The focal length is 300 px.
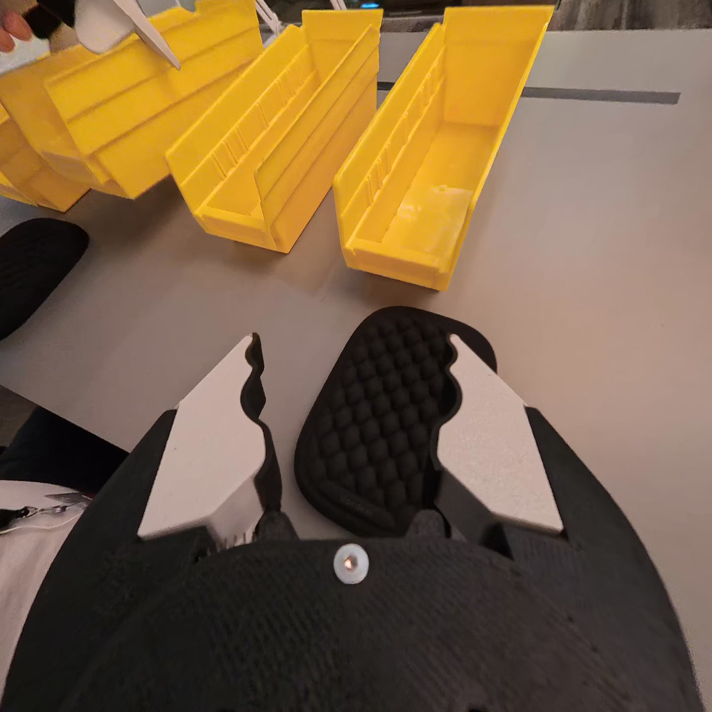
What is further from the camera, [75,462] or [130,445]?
[75,462]

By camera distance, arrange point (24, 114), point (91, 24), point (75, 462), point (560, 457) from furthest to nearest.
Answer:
point (75, 462), point (24, 114), point (91, 24), point (560, 457)

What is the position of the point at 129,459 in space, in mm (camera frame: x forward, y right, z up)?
(73, -55, -25)

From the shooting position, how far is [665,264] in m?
0.269

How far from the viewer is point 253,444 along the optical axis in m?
0.076

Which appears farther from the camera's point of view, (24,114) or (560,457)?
(24,114)

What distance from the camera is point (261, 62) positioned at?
1.082 feet

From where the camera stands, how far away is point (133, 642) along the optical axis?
0.042m

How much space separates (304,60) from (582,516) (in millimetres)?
529

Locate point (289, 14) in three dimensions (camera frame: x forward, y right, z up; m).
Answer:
(2.500, -0.554, 2.860)

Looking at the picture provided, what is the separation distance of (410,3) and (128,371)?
3153 millimetres

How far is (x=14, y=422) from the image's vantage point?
3.693 ft

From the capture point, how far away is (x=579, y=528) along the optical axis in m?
0.059

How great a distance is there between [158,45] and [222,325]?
0.272 m

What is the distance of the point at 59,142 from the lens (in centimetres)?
32.3

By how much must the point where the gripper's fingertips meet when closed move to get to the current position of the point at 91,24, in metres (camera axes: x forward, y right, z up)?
(0.107, -0.229, 0.276)

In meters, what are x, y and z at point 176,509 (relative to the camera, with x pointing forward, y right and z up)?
(0.062, -0.037, -0.032)

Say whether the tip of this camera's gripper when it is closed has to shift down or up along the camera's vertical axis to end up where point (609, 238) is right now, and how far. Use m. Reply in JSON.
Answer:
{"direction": "up", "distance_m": 0.101}

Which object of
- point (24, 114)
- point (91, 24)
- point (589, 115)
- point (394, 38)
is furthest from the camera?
point (394, 38)

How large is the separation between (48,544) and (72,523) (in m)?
0.021

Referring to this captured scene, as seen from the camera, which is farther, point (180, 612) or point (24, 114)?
point (24, 114)

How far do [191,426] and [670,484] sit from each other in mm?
290

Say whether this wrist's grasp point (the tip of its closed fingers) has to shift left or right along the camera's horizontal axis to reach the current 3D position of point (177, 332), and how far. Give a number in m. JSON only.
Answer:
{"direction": "left", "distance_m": 0.186}

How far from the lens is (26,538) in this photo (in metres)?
0.285

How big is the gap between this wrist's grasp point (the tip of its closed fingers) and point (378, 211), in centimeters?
19.4

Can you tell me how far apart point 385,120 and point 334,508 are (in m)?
0.318

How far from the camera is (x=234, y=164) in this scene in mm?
334
